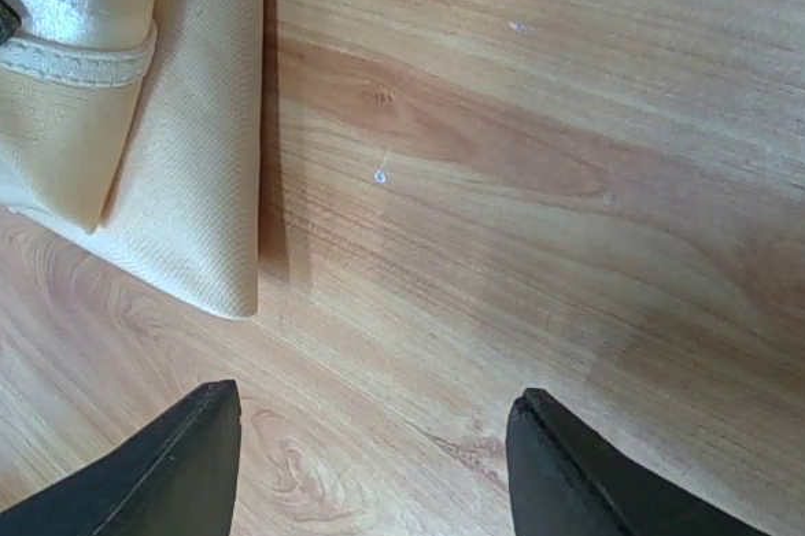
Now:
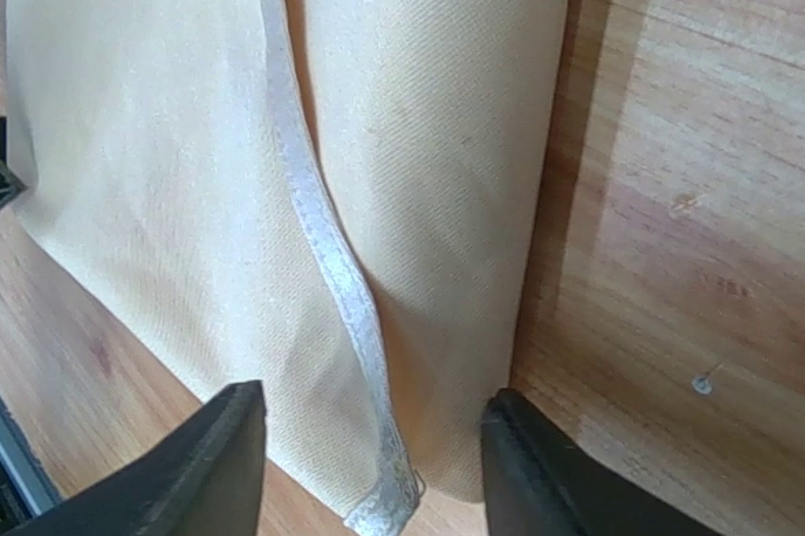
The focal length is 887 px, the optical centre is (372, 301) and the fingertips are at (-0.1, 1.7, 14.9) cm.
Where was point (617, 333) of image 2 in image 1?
[327, 158]
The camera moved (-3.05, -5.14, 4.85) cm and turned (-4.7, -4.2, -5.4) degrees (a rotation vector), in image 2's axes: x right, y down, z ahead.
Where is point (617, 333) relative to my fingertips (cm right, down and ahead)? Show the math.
Same point in image 1: (327, 158)
Lens distortion: small
With the camera's turn undone = (327, 158) rotated by (4.7, 4.2, 5.4) degrees = (409, 82)
Parallax in y = 82 − 333 = -251 px
Pixels from centre = 82 − 301 = -219 px
Depth = (focal length × move down − pixels from centre × move ahead) / parallax = (887 × (-5.14) − (-219) × 4.85) / (-251) = (-4559.18 − (-1062.15)) / (-251) = -3497.03 / (-251) = 13.9 cm
Right of the camera = (x − centre x) × depth / focal length = (617 − 372) × 13.9 / 887 = 3.8 cm
Down from the camera = (y − centre y) × depth / focal length = (333 − 301) × 13.9 / 887 = 0.5 cm
From the fingertips = (right, down, depth) − fingertips = (3.8, 0.5, 13.9) − (-0.1, 1.7, 14.9) = (3.9, -1.2, -1.0) cm
Between the fingers? maybe
